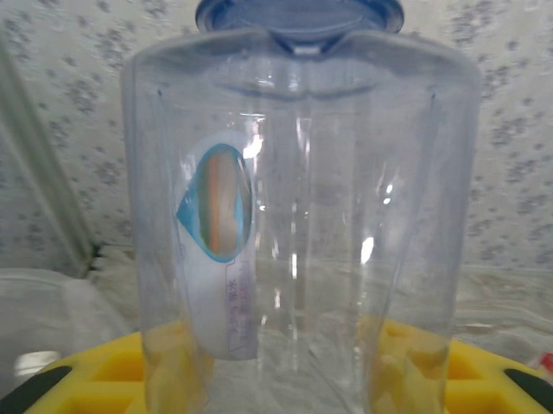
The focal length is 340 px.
Prompt: What's the range from the camera to pixel x=502, y=367?
Response: I'd say 2.5 inches.

Prompt: Please compare pixel x=31, y=212 and pixel x=51, y=296 and say which is nearer to the camera.
Response: Pixel x=51, y=296 sits closer.

Prompt: Judging from the image, how far is pixel x=502, y=367 from pixel x=476, y=346?
Response: I'd say 23.4 inches.

